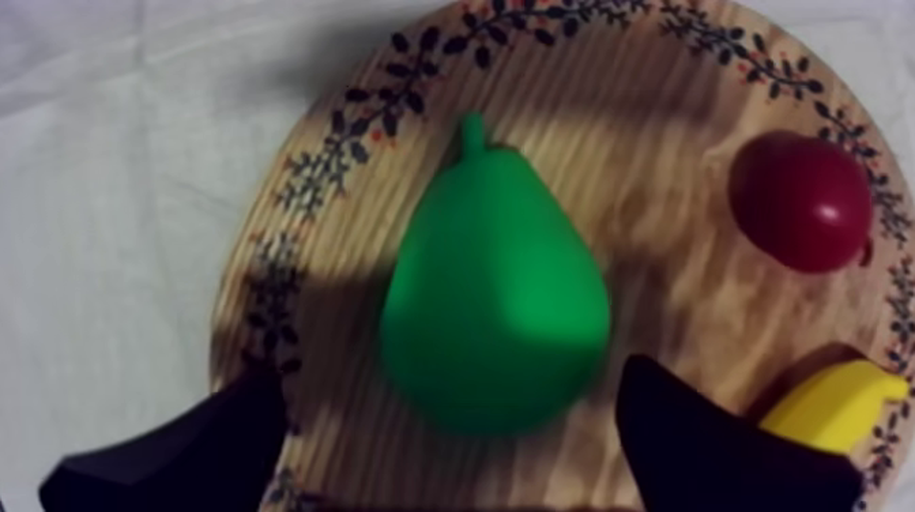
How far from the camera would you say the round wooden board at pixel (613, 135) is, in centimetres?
16.9 centimetres
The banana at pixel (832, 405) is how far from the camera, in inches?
6.0 inches
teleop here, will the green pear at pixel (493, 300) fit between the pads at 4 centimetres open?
nope
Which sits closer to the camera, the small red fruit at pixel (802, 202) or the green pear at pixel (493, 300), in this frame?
the green pear
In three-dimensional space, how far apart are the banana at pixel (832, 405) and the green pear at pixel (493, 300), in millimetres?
136 millimetres
